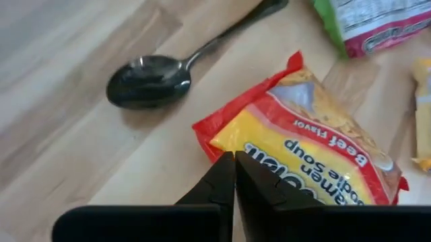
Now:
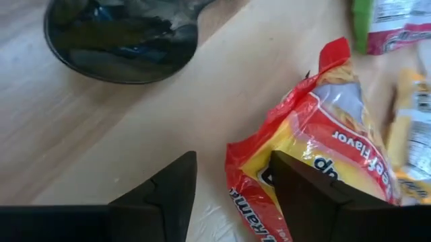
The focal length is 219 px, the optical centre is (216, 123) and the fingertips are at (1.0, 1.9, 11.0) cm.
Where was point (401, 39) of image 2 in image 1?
[394, 35]
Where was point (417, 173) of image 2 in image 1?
out of view
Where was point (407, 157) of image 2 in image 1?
out of view
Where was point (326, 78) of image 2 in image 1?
[281, 82]
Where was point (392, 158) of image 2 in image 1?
[423, 145]
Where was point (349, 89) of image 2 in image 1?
[301, 87]
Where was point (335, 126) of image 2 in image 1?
[293, 116]
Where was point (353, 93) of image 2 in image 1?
[304, 90]
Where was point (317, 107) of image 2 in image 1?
[277, 105]
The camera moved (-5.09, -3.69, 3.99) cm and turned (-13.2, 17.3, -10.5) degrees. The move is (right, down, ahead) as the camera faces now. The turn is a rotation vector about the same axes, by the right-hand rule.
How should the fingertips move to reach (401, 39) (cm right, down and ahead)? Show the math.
In image 1: (394, 35)
Lens distortion: small
Without the rotation = (394, 35) rotated by (13.2, -17.3, 10.5) degrees = (330, 20)
Parallax in x = 330 - 401 = -71 px
Pixels from centre = 330 - 216 = 114 px
Depth = (focal length * move right - pixels from centre * move ahead) / parallax = (219 * (-5.09) - 114 * 3.99) / (-71) = (-1114.71 - 454.86) / (-71) = -1569.57 / (-71) = 22.1 cm
Right of the camera: about 18.9 cm
Down from the camera: about -8.6 cm
From the fingertips = (right, down, depth) - fingertips = (18.9, -8.6, 22.1) - (1.0, 1.9, 11.0) = (17.9, -10.5, 11.1) cm
If I closed now, would that point be between the fingertips? no
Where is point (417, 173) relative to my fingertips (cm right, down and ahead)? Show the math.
In image 1: out of view, so can't triangulate
Depth: about 21.0 cm
Right of the camera: about 19.5 cm
Down from the camera: about 4.9 cm
From the fingertips = (right, down, depth) - fingertips = (19.5, 4.9, 21.0) - (1.0, 1.9, 11.0) = (18.5, 3.0, 10.0) cm
If I closed now, would that point be between the fingertips? no
